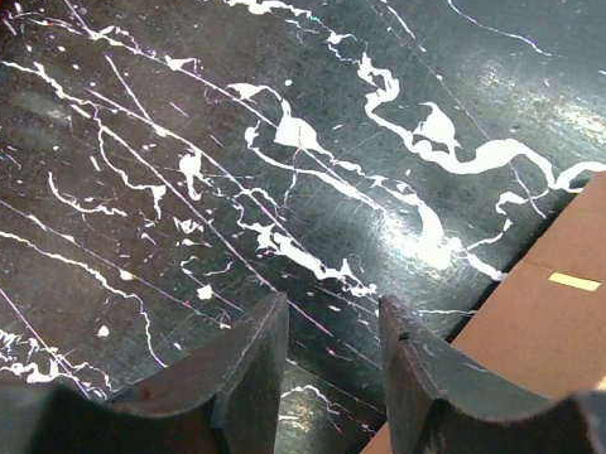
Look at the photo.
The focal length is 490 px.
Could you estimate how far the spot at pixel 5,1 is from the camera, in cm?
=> about 23.4 cm
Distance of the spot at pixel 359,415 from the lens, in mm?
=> about 209 mm
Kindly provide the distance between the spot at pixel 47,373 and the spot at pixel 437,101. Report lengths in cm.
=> about 21.0 cm
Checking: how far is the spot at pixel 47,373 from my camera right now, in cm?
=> about 22.3 cm
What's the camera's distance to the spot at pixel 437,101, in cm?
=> about 21.3 cm
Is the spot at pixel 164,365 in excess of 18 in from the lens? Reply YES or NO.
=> NO
